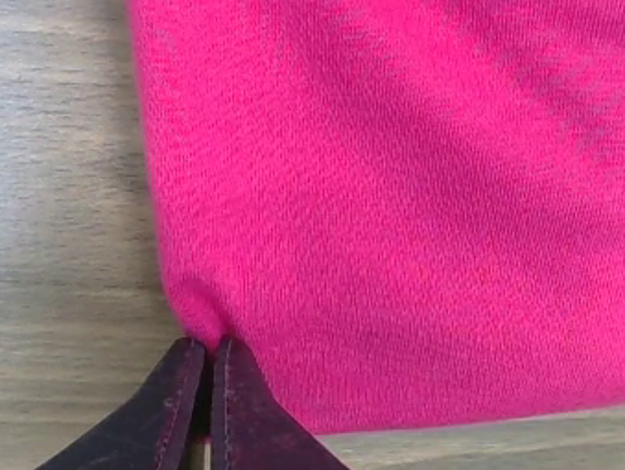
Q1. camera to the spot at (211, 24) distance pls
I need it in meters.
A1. 0.123 m.

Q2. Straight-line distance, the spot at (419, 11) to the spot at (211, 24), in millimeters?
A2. 36 mm.

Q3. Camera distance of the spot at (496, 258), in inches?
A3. 5.8 in.

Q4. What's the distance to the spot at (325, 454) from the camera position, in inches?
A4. 3.4 in.

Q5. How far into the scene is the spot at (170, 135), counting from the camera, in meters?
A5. 0.127 m.

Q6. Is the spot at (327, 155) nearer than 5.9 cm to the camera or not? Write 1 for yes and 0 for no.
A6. 0

